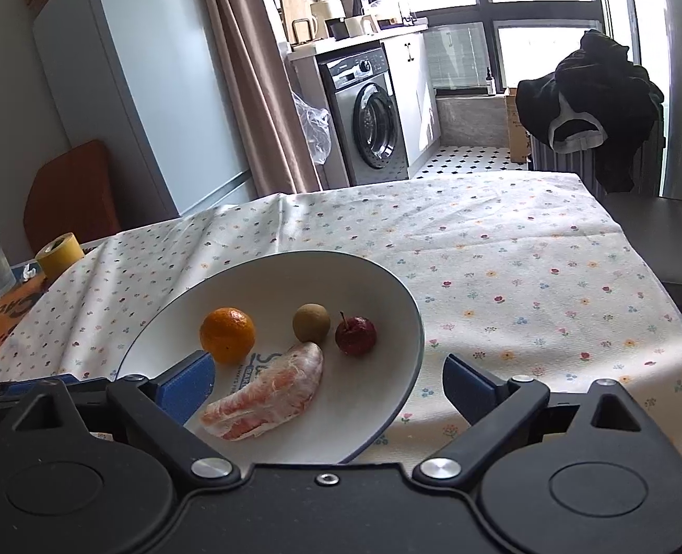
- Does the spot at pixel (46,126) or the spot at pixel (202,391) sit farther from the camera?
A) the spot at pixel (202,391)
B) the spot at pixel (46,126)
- B
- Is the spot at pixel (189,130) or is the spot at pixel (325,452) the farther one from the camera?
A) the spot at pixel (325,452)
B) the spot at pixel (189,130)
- B
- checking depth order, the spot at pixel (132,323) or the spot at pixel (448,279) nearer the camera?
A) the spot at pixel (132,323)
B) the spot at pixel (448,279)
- B
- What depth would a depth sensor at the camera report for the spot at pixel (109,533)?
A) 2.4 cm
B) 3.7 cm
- B
